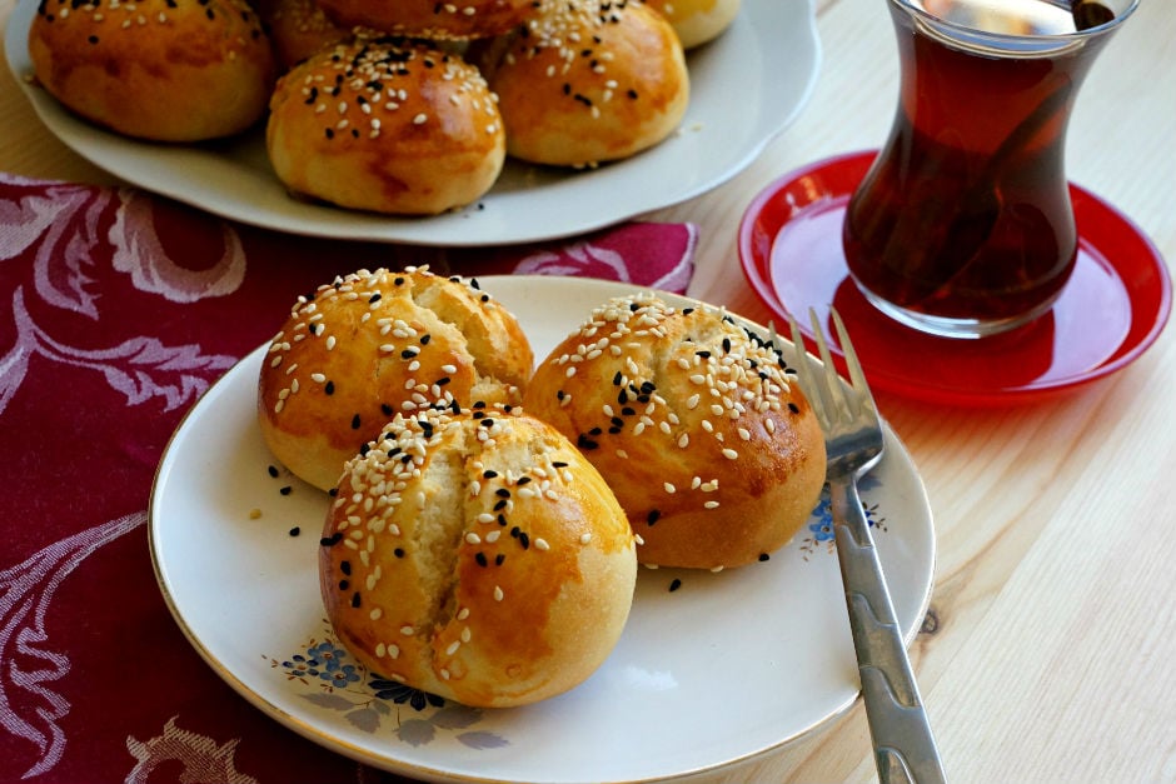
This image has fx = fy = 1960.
Please tell me the depth of the bread roll at (477,559) as seen from the camera.
A) 137 cm
B) 41 cm
C) 75 cm
D) 250 cm
-> B
Hey, how wide's the bread roll at (477,559)?
A) 7 cm
B) 40 cm
C) 22 cm
D) 12 cm
-> A
